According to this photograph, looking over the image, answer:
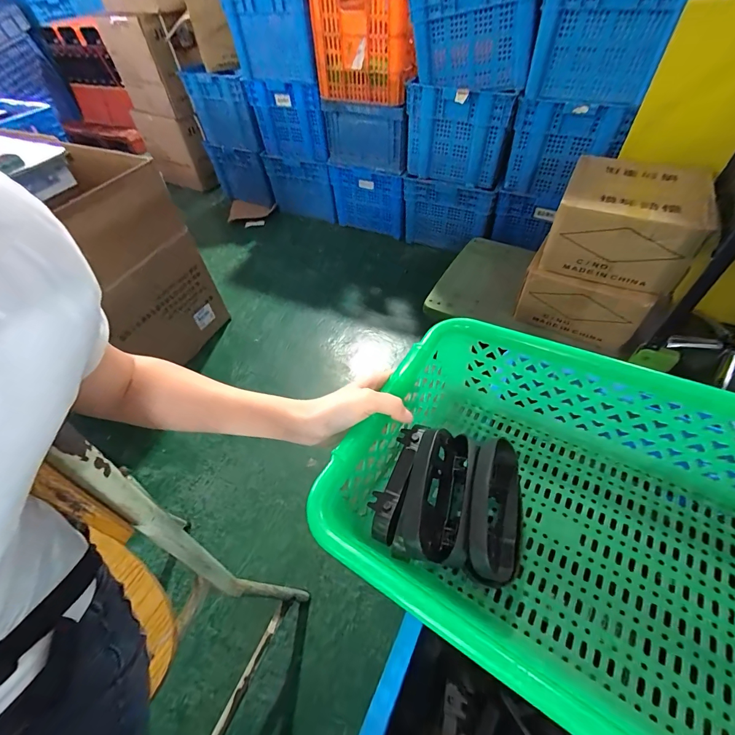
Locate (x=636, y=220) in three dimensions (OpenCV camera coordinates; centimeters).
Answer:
(61.1, -33.5, 80.3)

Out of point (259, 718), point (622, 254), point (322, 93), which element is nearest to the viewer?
point (259, 718)

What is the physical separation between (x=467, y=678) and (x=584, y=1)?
1.49m

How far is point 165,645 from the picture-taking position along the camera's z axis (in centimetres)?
43.2

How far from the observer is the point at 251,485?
0.99 metres

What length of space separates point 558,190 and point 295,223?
1.25 metres

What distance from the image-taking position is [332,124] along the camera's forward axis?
147.4cm

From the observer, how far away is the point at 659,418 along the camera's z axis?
0.31 metres

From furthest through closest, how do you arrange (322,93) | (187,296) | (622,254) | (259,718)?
1. (322,93)
2. (187,296)
3. (622,254)
4. (259,718)

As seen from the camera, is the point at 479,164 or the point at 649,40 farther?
the point at 479,164

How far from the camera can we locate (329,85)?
134.6cm

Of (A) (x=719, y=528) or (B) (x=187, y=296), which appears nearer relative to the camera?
(A) (x=719, y=528)

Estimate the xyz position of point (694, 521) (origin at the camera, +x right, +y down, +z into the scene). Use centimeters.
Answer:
(28.2, 13.3, 30.5)

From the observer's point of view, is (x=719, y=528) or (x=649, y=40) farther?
(x=649, y=40)

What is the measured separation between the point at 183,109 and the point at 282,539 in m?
2.08

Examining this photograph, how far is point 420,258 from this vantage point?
1727 millimetres

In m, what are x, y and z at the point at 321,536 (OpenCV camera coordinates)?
(-0.034, 0.123, 0.257)

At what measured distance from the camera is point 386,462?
13.67 inches

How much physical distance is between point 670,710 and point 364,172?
1.73 meters

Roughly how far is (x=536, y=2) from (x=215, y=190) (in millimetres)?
1750

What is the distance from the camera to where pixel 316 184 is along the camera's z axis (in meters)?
1.73

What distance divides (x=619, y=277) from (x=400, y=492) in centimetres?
90.4

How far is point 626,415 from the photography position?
33.1 centimetres
